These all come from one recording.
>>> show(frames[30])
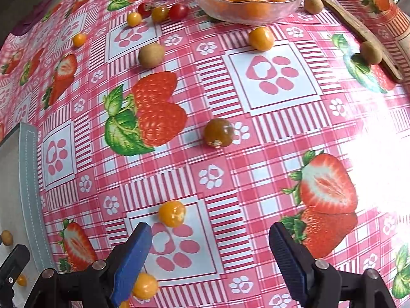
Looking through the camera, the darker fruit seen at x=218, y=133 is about fourteen centimetres away.
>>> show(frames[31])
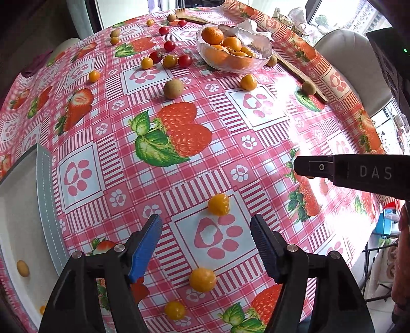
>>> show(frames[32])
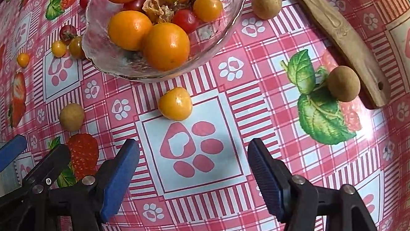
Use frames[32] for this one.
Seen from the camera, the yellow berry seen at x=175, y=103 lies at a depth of thirteen centimetres.
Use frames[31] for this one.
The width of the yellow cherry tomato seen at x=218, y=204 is two centimetres.
